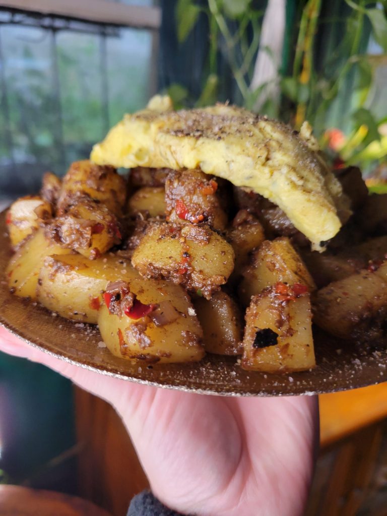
Determine the physical width of the diced red pepper at (139, 310).

0.008 meters

Report the depth value at the charred potato piece at (150, 323).
[a] 0.216 meters [b] 2.117 meters [c] 0.462 meters [d] 0.989 meters

[a] 0.216 meters

need width of the charred potato piece at (150, 323)
[a] 0.007 meters [b] 0.016 meters [c] 0.034 meters

[c] 0.034 meters

Range to the diced red pepper at (139, 310)?
[a] 0.356 meters [b] 0.217 meters

[b] 0.217 meters

How far does the scrambled egg lie from the point of view of this shot?
[a] 0.242 meters [b] 0.126 meters [c] 0.464 meters [d] 0.891 meters

[a] 0.242 meters

